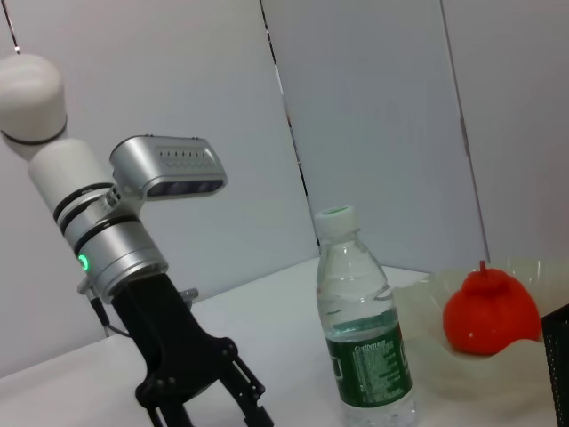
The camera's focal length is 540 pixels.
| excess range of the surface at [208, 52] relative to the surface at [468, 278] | 0.391 m. |
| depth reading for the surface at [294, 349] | 0.632 m. |
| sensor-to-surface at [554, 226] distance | 0.582 m. |
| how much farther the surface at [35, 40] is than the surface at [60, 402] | 0.160 m. |
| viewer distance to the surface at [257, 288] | 0.911 m. |
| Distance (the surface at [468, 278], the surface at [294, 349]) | 0.221 m. |
